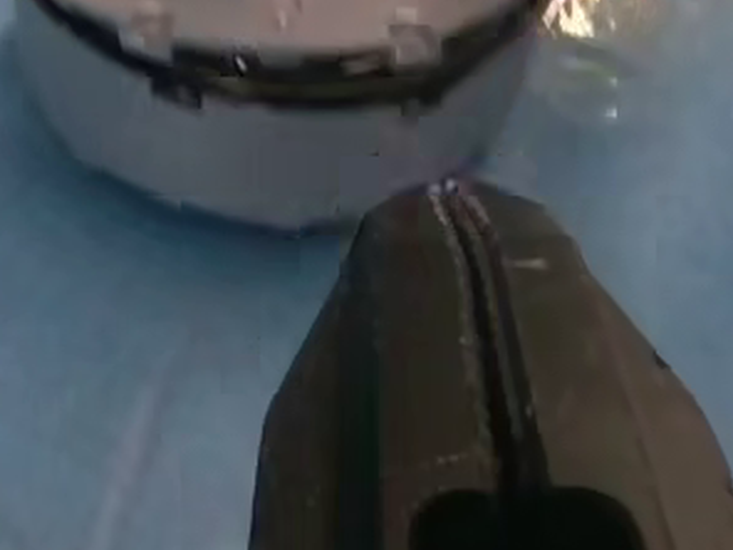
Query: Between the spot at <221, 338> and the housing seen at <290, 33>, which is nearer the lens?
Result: The housing seen at <290, 33>
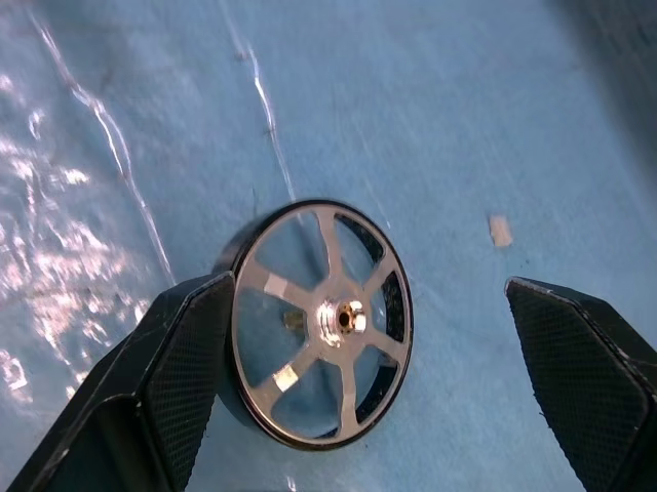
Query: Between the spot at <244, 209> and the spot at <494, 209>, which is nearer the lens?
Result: The spot at <244, 209>
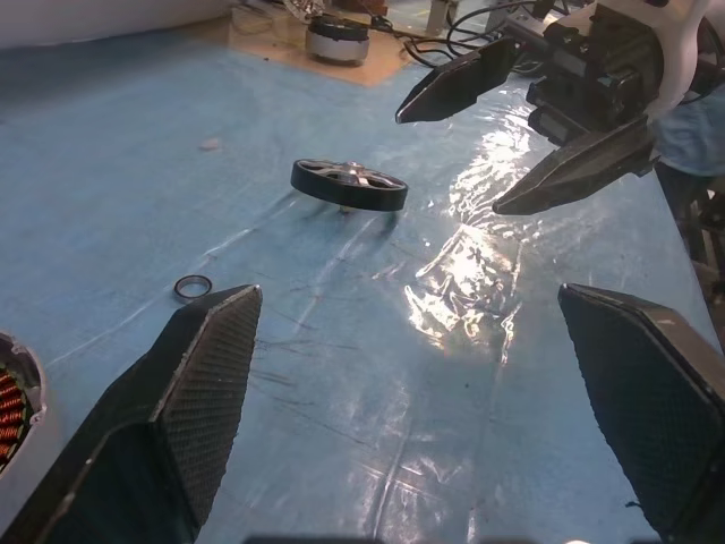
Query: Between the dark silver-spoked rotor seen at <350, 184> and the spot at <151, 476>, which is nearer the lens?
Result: The spot at <151, 476>
